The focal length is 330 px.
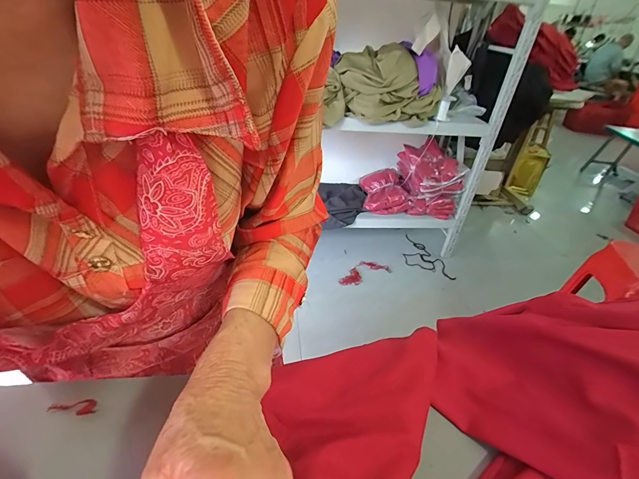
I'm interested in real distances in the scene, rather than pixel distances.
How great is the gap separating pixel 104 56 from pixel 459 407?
0.372 meters

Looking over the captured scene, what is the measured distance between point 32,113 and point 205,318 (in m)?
0.270

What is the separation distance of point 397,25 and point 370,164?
2.184ft

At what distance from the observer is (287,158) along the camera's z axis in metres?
0.231

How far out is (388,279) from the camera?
1.707m

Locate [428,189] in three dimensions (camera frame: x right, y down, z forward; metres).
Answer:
(0.512, -0.235, 1.565)

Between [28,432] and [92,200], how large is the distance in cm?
23.8

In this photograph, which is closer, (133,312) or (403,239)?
(133,312)

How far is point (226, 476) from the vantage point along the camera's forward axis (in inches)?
5.85

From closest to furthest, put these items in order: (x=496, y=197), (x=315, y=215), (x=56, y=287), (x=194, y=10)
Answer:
(x=194, y=10) < (x=56, y=287) < (x=315, y=215) < (x=496, y=197)

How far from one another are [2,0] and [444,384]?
0.408m

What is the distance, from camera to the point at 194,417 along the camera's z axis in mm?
177

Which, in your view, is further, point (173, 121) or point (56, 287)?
point (56, 287)

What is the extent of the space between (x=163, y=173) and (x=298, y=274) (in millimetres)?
143

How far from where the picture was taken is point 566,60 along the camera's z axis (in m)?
1.967

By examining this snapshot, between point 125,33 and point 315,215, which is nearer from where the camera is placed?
point 125,33

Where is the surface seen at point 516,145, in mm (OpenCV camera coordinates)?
(1419, -675, 2392)

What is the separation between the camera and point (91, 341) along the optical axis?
25.0 cm

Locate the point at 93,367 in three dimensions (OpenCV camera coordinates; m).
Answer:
(-0.256, 0.145, 0.376)

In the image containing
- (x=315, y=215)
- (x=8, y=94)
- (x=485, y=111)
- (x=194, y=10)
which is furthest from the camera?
(x=485, y=111)

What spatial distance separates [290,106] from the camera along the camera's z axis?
205 mm

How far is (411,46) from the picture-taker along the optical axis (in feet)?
4.546

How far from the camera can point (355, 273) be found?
5.382 ft
